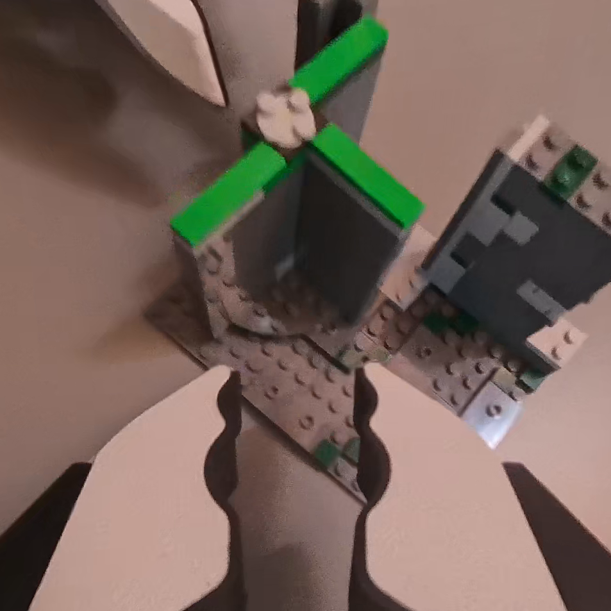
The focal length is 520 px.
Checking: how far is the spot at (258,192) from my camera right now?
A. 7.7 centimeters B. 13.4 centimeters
B
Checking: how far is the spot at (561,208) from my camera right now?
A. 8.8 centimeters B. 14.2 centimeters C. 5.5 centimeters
B
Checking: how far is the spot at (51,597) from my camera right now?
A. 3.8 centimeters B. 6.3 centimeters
B
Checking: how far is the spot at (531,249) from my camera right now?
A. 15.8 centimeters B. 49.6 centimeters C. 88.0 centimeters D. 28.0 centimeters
A
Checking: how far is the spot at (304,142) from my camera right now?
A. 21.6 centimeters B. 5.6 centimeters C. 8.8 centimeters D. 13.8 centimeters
D
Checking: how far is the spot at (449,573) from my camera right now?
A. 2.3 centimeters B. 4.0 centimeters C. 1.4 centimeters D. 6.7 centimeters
D
